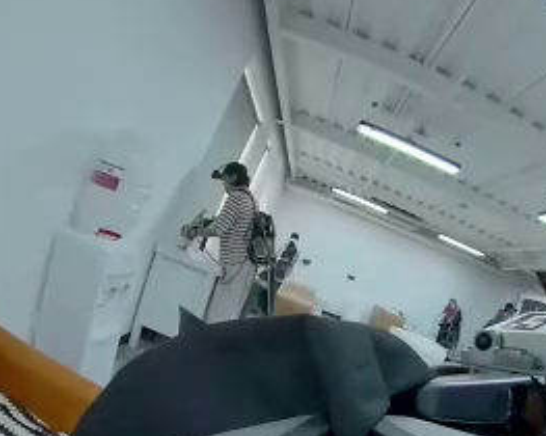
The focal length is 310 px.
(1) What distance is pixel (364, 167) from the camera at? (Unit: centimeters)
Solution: 428.1 cm.
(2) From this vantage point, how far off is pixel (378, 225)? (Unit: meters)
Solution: 4.512 m.
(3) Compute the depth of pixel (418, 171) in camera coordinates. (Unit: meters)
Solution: 3.637 m.
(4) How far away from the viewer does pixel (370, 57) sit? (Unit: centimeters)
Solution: 221.5 cm.
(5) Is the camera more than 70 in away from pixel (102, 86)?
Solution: No.
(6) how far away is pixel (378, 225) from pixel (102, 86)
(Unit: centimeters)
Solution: 401.9 cm.
